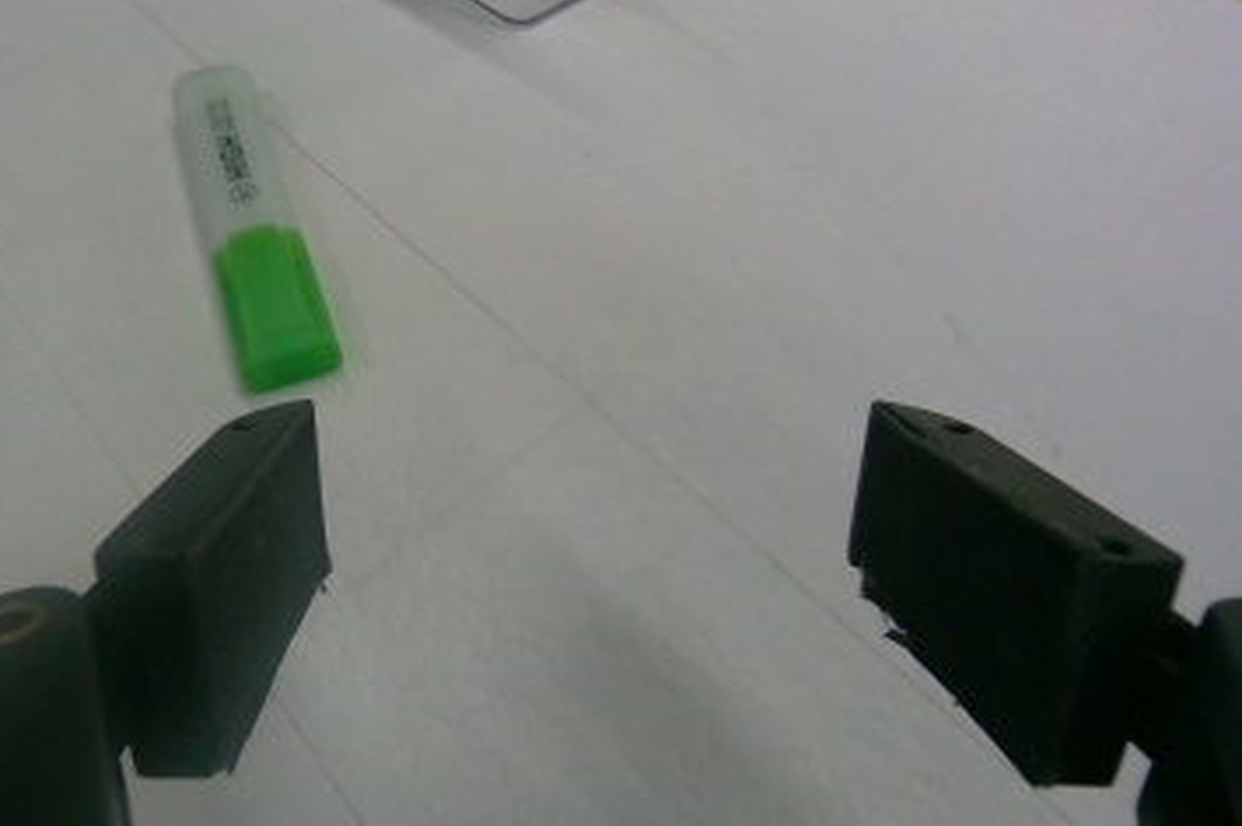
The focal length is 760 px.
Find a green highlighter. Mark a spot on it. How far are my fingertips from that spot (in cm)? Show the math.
Where the fingertips would meet: pixel (580, 449), depth ≈ 11.2 cm
Green highlighter: pixel (288, 348), depth ≈ 17.6 cm
Ahead = object depth - fingertip depth = 17.6 - 11.2 = 6.4 cm
Right of the fingertips ≈ -6.2 cm
Down from the fingertips ≈ -2.0 cm
Distance = √(ahead² + right² + down²) = √(6.4² + (-6.2)² + (-2.0)²) = 9.1 cm
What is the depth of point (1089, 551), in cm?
6.5
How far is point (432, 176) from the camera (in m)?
0.224
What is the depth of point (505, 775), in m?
0.138
